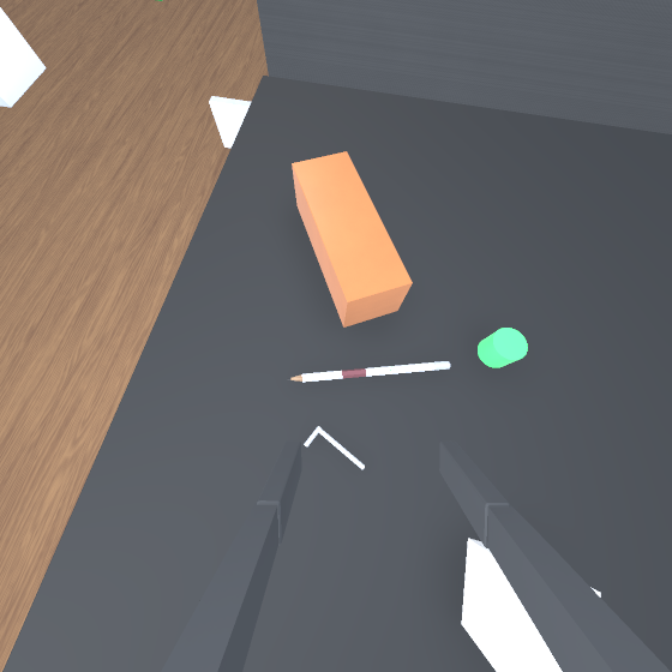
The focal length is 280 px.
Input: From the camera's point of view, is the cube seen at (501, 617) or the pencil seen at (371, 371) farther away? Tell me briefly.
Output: The pencil.
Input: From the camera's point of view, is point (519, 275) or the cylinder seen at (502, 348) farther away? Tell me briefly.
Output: Point (519, 275).
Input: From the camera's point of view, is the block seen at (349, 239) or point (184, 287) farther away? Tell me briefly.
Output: Point (184, 287).
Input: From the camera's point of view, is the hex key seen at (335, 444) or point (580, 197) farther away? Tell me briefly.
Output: Point (580, 197).
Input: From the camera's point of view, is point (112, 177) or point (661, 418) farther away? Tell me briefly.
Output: Point (112, 177).
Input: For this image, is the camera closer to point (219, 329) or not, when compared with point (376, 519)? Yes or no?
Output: no
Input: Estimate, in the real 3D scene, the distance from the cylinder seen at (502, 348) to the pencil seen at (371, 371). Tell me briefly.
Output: About 108 mm.
